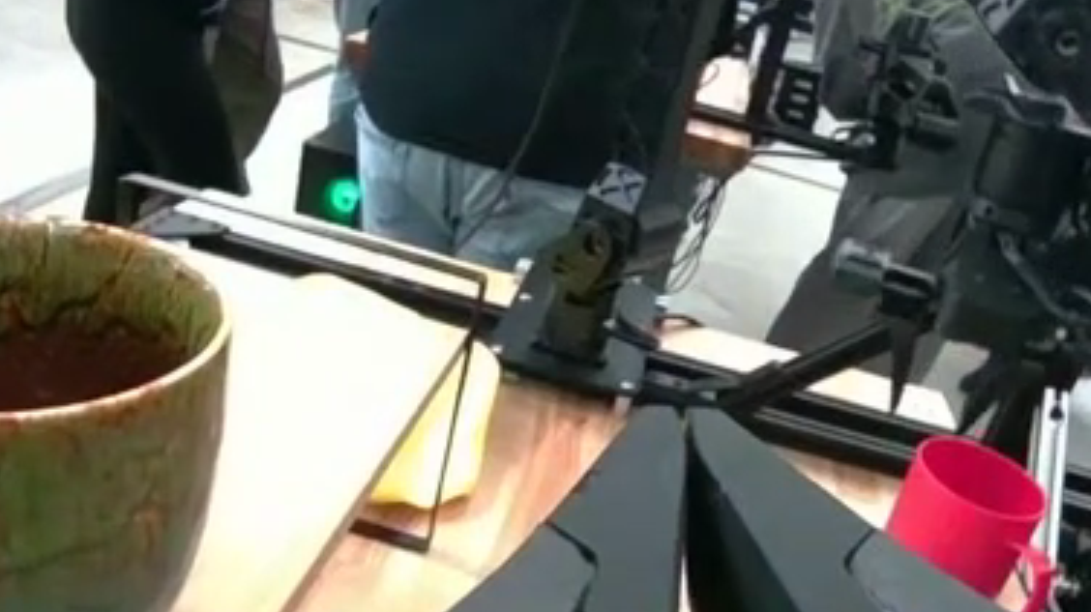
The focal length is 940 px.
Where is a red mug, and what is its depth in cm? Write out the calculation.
Position in the image: (973, 503)
Edge pixels: (908, 473), (1049, 560)
Size in pixels = sqrt((1049 - 908)**2 + (560 - 473)**2) = 166 px
Actual size ~ 10.8 cm
Distance = focal length * actual size / size in pixels = 940 * 10.8 / 166 = 61.2 cm
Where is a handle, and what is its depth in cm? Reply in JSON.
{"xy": [1031, 558], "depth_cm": 60.6}
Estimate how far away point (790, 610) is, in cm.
6.5
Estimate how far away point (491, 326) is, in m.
0.829
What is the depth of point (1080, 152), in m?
0.535
